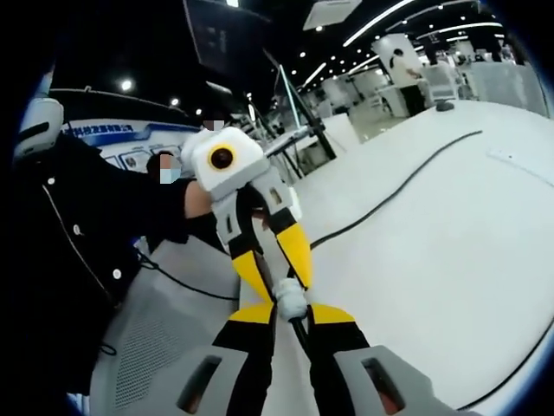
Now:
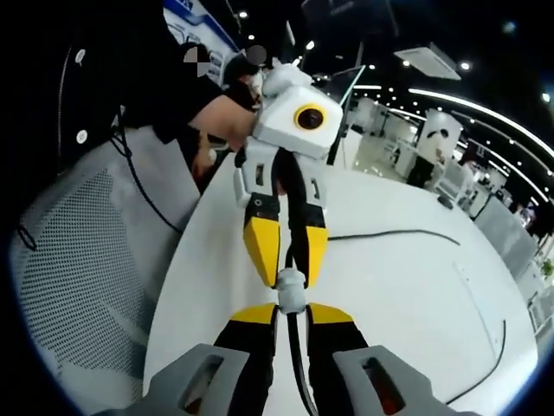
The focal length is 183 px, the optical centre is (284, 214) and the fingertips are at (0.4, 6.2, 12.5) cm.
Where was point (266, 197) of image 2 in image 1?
[237, 237]
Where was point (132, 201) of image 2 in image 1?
[189, 299]
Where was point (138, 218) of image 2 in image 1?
[199, 308]
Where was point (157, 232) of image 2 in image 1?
[220, 309]
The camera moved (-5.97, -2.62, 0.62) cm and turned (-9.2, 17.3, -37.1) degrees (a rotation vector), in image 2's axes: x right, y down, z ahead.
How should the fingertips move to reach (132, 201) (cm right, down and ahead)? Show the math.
In image 1: (189, 299)
Lens distortion: too large to triangulate
Depth by eye ~ 18.5 cm
Right of the camera ~ -20.5 cm
Down from the camera ~ -1.8 cm
Offset = (right, down, depth) - fingertips = (-20.5, -1.8, 18.5) - (0.4, 6.2, 12.5) = (-20.9, -8.0, 6.0) cm
Between the fingers? no
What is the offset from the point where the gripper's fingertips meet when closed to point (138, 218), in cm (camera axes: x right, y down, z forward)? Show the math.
In image 1: (199, 308)
Lens distortion: noticeable, but triangulation still works here
With the camera's turn undone = (199, 308) rotated by (9.2, -17.3, 37.1) degrees = (85, 192)
Shift in x = 85 - 138 = -53 px
Pixels from centre = 85 - 284 = -199 px
Depth = (focal length * move right - pixels from centre * move ahead) / shift = (183 * (-5.97) - (-199) * 0.62) / (-53) = (-1092.51 - (-123.38)) / (-53) = -969.13 / (-53) = 18.3 cm
Right of the camera ~ -19.1 cm
Down from the camera ~ 0.5 cm
Offset = (right, down, depth) - fingertips = (-19.1, 0.5, 18.3) - (0.4, 6.2, 12.5) = (-19.5, -5.7, 5.8) cm
Between the fingers? no
